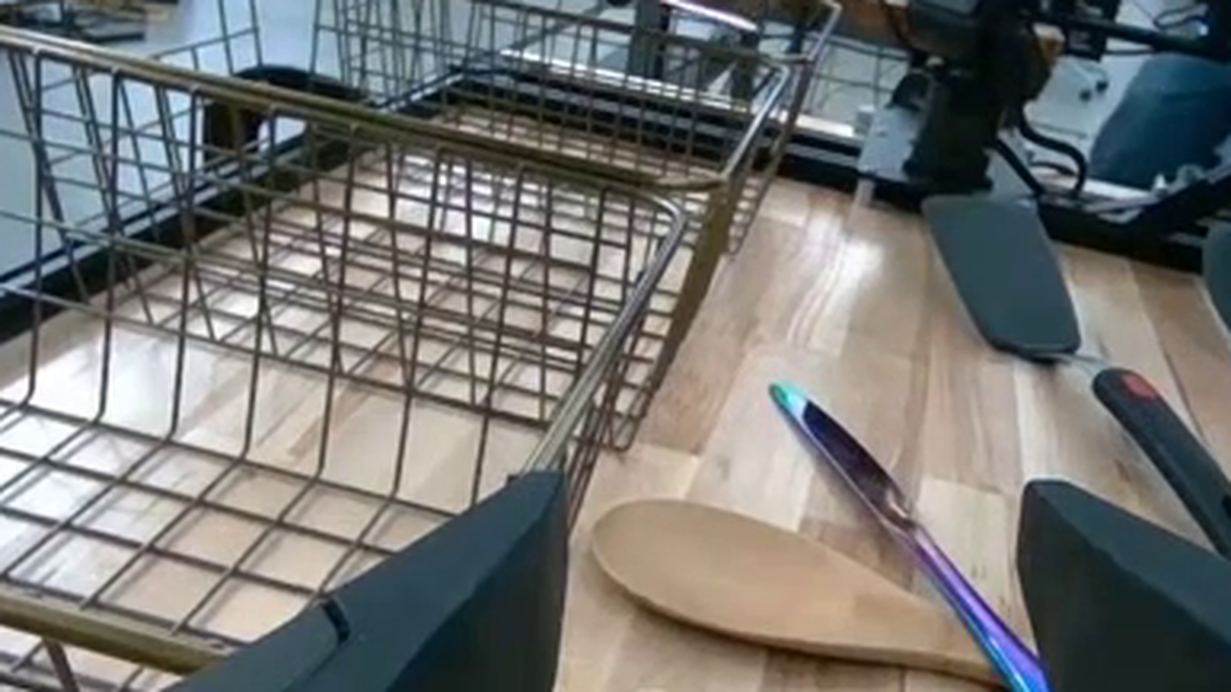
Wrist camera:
Q1. For horizontal centring in the photo, must the slim black utensil handle near (1127, 397) travel left or right?
A1. left

Q2. In terms of the image's left and right, which way does the iridescent utensil near (843, 451) go to reach the slim black utensil handle near (1127, 397)?
A2. right

Q3. Across the image, toward the wooden spoon near (722, 572), which way does the slim black utensil handle near (1127, 397) need to go? Left or right?
A3. left

Q4. Is the wooden spoon near (722, 572) down or up from the slim black utensil handle near (1127, 397) as it appears in the image?
A4. down

